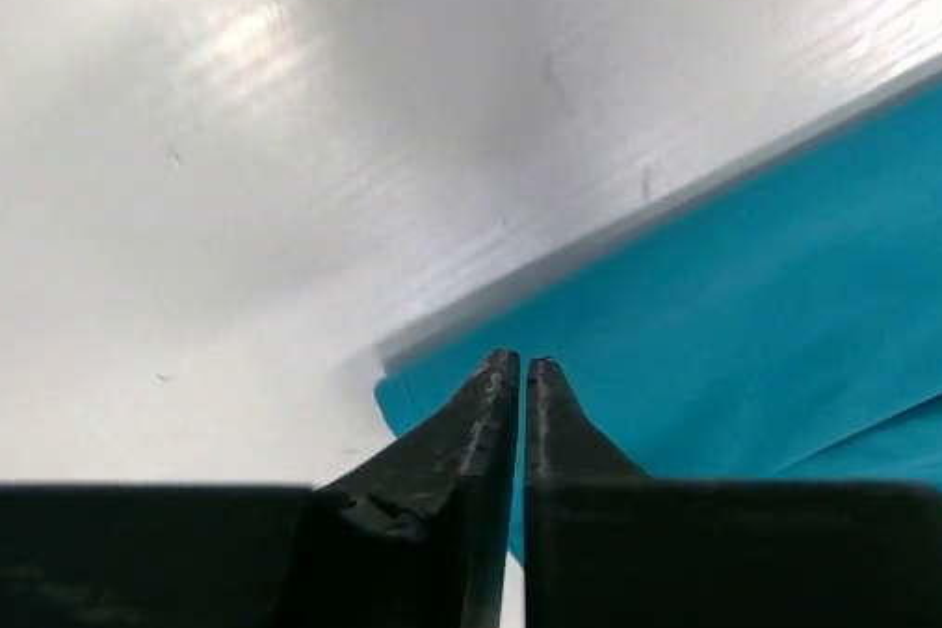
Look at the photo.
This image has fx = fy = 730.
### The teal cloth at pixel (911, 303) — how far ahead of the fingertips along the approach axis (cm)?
5.2 cm

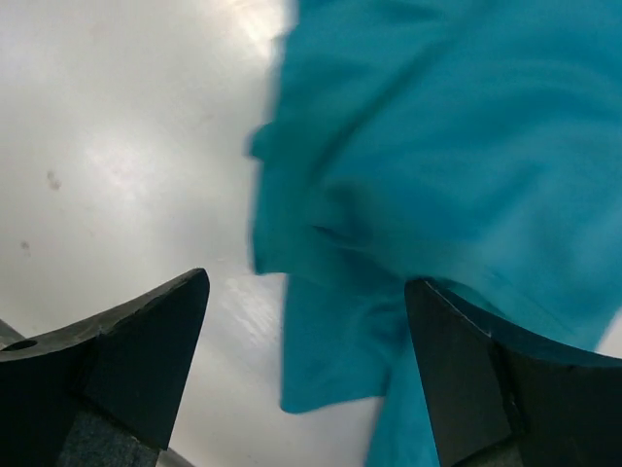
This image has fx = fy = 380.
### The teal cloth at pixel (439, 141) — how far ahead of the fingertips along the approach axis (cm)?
6.4 cm

